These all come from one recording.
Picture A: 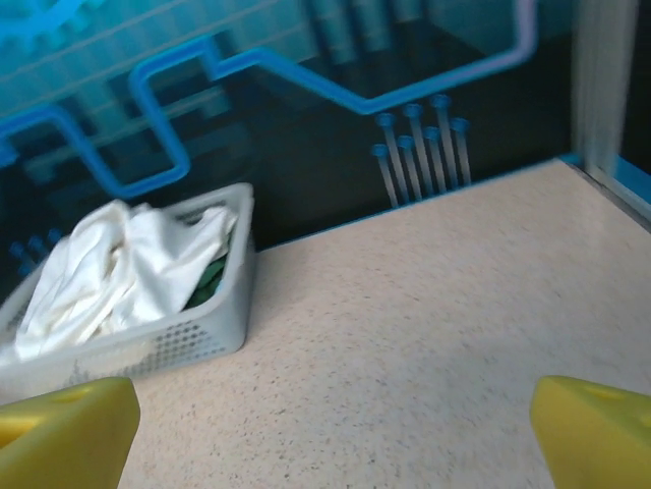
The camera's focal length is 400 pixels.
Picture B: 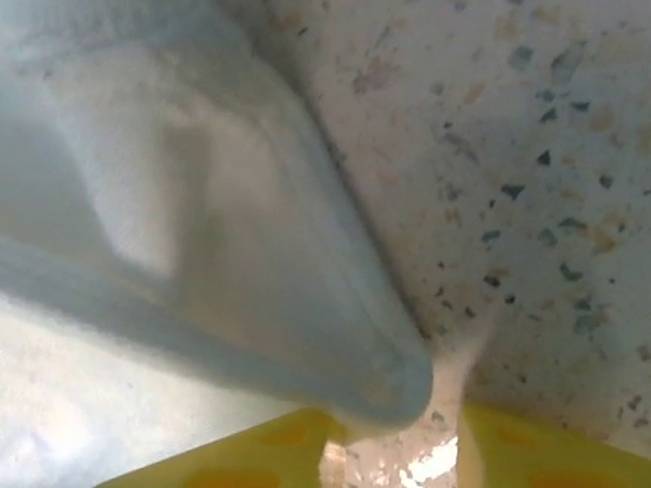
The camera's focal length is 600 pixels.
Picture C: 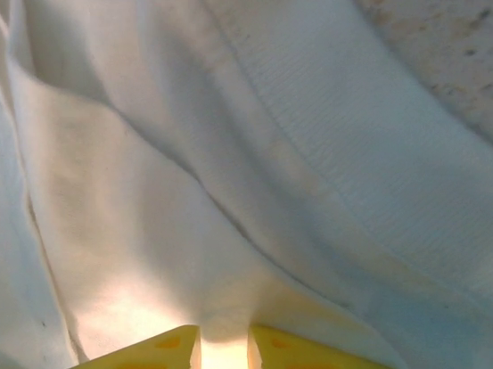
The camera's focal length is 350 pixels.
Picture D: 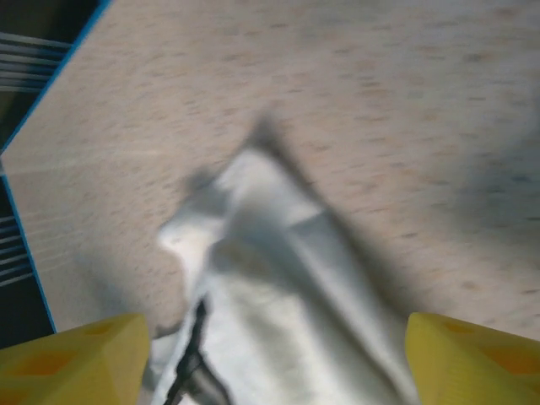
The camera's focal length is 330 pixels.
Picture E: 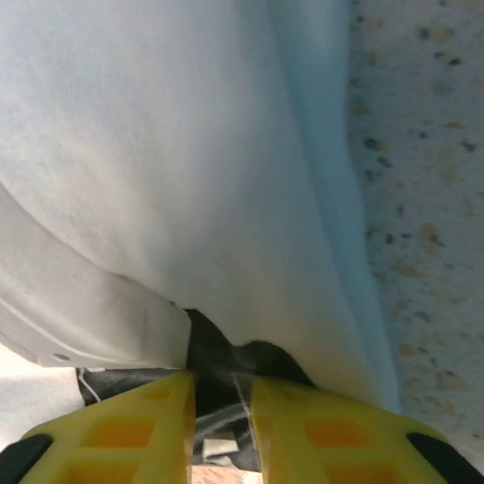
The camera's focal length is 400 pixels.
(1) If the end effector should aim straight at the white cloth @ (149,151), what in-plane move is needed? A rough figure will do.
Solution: Move the gripper 2 cm to the left and 5 cm up.
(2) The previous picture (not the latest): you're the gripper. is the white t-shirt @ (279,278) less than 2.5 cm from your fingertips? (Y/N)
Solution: N
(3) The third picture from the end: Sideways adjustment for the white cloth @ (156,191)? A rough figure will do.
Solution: Best guess: 2 cm to the left.
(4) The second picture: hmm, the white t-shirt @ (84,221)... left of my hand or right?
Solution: Left, that's it.
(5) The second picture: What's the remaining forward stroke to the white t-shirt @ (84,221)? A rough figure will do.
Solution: About 1 cm, forward only.
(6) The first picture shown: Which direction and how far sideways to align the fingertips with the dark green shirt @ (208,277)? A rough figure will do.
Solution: 14 cm to the left.
